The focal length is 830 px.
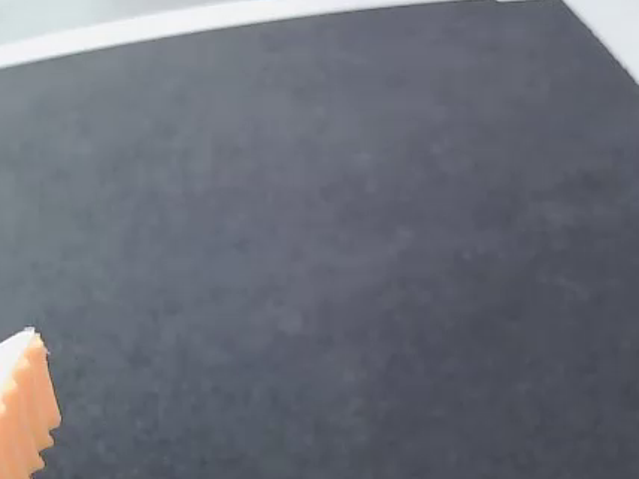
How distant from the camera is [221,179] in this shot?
602mm

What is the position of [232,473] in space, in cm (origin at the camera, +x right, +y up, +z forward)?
(-3.9, -10.5, 35.3)

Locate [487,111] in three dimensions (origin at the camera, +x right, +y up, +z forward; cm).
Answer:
(13.4, 10.3, 64.5)

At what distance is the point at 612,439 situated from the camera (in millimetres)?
336

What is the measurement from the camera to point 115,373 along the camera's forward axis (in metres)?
0.42

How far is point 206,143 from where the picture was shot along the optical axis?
2.168 feet

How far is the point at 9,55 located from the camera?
1033 mm

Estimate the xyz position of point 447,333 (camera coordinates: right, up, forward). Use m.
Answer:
(0.065, -0.048, 0.418)

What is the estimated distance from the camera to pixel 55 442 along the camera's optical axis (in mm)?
382

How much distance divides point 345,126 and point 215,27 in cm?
38.0

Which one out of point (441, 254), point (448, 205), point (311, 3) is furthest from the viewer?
point (311, 3)

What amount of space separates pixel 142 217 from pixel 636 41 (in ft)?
1.73

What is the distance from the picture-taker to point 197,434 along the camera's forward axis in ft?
1.24

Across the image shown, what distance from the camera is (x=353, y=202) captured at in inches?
21.55

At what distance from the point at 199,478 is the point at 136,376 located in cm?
8.6

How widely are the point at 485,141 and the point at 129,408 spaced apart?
33.8cm

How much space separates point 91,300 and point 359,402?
192 millimetres

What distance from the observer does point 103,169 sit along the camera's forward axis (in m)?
0.65

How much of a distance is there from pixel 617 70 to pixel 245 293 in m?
0.42

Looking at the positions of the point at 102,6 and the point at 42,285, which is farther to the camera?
the point at 102,6

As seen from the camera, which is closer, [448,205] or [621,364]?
[621,364]

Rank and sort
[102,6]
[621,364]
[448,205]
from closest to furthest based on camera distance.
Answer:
[621,364] < [448,205] < [102,6]

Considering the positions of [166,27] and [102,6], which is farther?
[102,6]
